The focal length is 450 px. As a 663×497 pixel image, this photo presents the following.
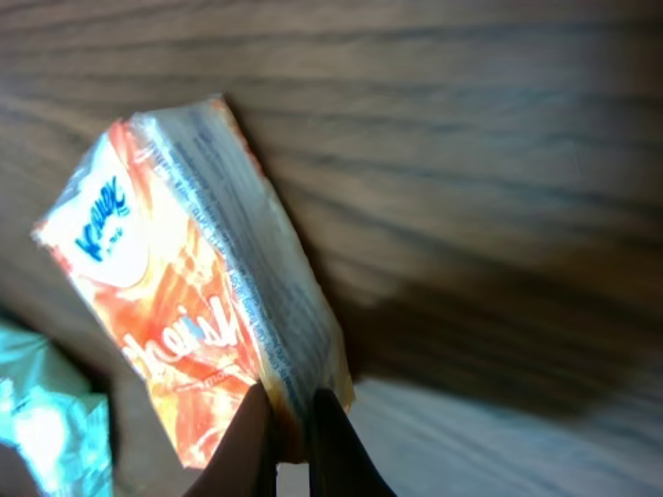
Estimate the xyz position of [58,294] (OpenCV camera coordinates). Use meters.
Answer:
(-0.108, 0.018, 0.170)

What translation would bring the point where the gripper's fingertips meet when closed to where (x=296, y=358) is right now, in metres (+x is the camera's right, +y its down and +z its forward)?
(-0.001, -0.013, -0.006)

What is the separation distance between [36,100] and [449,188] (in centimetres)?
12.8

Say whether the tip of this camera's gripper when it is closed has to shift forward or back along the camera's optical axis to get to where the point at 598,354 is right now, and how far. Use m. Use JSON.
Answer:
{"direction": "back", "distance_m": 0.019}

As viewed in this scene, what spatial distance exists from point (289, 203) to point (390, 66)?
3.5 cm

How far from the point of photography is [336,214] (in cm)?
9.2

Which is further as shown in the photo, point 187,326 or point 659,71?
point 187,326

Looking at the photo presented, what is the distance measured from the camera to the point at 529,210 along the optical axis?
0.240 ft

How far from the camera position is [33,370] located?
0.556 feet

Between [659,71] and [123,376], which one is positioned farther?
[123,376]

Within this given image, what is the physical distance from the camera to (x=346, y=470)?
61mm

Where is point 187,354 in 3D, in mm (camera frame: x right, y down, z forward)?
(-35, 25, 105)

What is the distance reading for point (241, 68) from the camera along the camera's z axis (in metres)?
0.091

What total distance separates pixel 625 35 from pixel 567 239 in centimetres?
2.9

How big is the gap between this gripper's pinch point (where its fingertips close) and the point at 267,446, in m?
0.025

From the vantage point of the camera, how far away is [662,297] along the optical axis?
69 millimetres

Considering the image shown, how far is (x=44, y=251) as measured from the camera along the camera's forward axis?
16.3cm

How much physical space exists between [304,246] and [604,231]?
55 millimetres

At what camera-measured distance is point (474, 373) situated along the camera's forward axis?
0.292 feet

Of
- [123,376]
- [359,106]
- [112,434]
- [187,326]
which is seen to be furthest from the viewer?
[112,434]

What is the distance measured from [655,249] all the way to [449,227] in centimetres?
2.9

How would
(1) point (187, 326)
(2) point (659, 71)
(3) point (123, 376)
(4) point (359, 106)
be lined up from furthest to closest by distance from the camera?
(3) point (123, 376) → (1) point (187, 326) → (4) point (359, 106) → (2) point (659, 71)

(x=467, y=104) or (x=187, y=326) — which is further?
(x=187, y=326)

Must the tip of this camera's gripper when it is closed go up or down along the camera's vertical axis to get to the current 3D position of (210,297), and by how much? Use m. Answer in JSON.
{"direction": "up", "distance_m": 0.024}

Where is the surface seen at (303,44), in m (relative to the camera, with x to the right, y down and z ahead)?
(-0.005, -0.038, 0.082)

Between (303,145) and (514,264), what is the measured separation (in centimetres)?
4.5

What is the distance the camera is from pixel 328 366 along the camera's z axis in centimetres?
9.5
